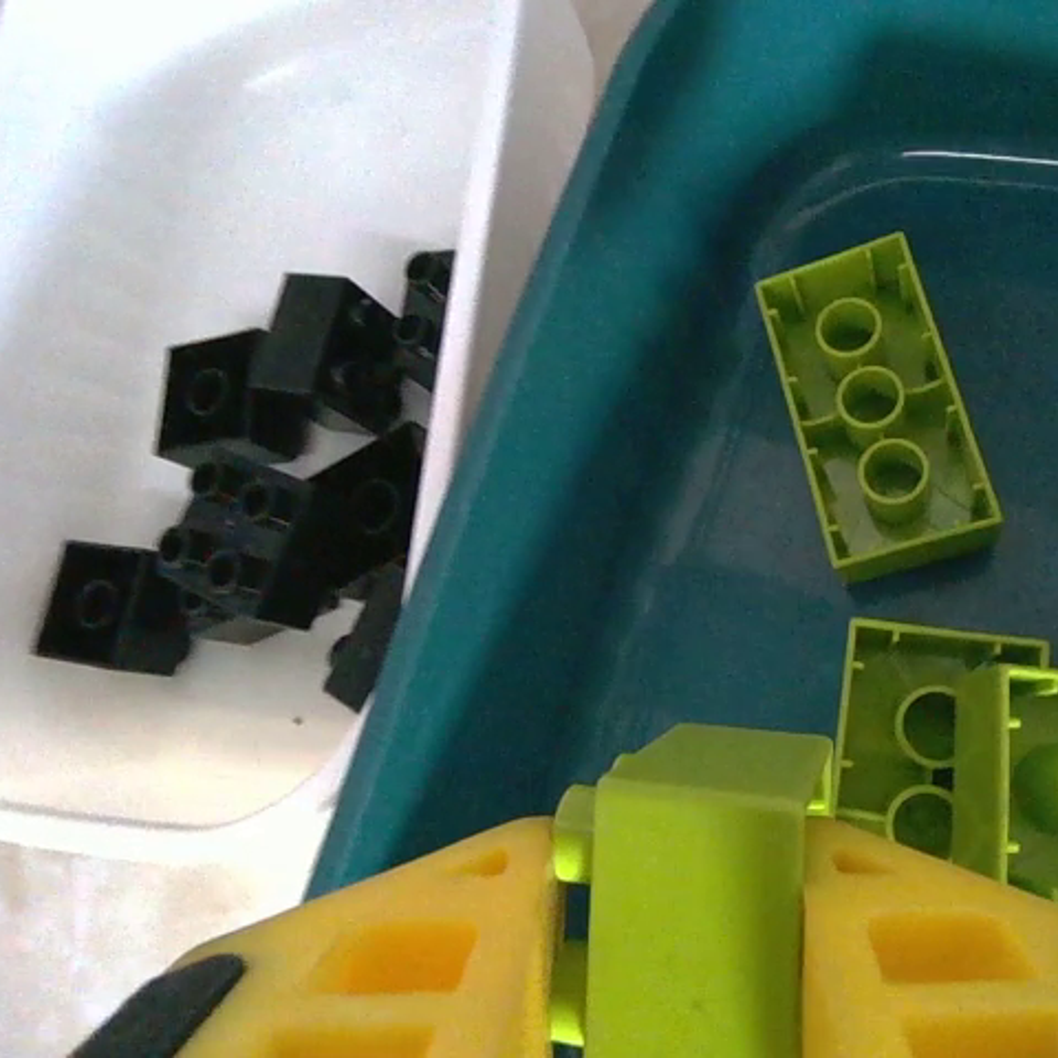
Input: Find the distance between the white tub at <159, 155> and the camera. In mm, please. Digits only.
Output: 268
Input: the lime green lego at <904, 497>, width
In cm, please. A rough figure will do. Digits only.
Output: 3
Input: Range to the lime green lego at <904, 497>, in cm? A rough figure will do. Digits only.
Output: 16
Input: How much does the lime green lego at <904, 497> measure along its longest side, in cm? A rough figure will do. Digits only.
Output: 6
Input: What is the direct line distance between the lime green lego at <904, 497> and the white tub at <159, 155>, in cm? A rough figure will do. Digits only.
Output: 25
